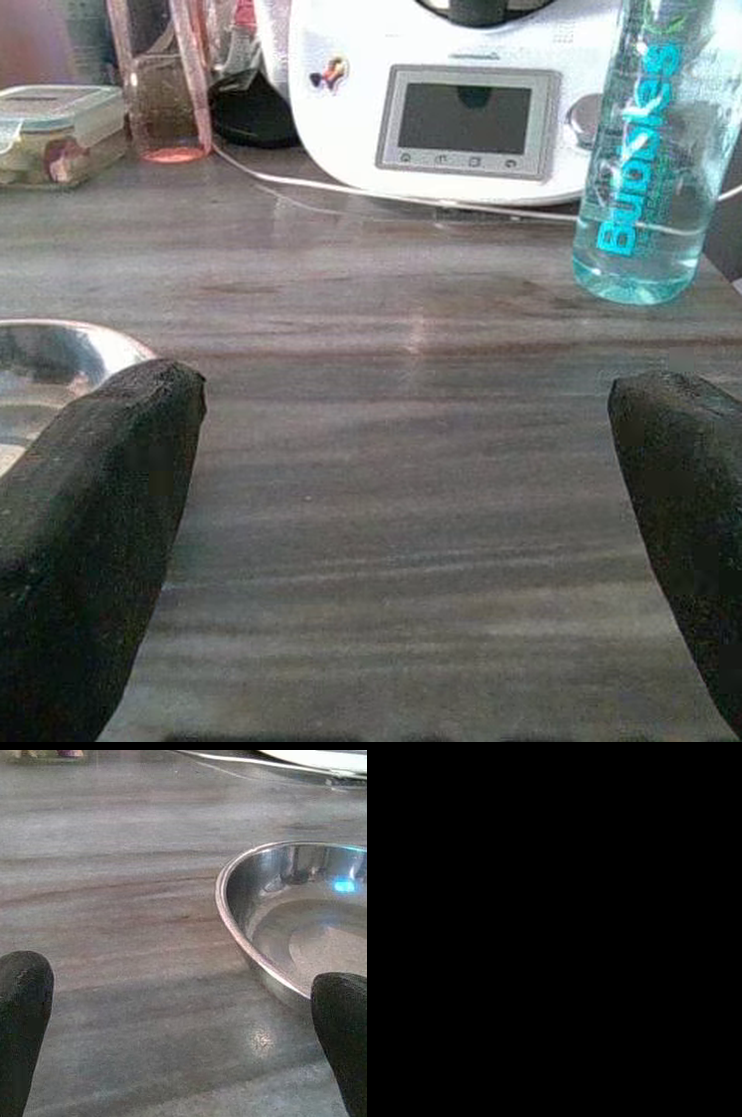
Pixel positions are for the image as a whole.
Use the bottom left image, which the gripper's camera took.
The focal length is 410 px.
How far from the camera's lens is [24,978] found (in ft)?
0.271

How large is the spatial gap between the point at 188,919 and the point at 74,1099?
116 mm

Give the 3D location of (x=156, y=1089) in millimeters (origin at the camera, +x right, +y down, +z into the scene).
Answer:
(-9, 54, 136)

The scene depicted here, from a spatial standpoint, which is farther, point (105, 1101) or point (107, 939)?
point (107, 939)

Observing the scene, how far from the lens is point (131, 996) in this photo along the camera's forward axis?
16.9 cm

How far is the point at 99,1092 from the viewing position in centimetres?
13.2

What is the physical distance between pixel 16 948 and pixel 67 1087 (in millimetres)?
80

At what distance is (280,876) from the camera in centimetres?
23.3

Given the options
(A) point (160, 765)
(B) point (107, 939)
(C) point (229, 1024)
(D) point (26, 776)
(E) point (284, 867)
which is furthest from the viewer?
(A) point (160, 765)

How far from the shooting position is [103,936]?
19.9cm

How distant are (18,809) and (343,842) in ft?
0.869

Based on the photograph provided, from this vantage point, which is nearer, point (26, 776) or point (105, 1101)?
point (105, 1101)

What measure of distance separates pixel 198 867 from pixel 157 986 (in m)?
0.117

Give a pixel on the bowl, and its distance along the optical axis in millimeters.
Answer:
[354,928], 227 millimeters

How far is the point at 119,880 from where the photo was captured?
0.245 meters

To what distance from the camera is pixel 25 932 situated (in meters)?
0.195

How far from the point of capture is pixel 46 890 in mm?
227

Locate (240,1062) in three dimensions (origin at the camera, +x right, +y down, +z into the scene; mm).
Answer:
(21, 48, 149)
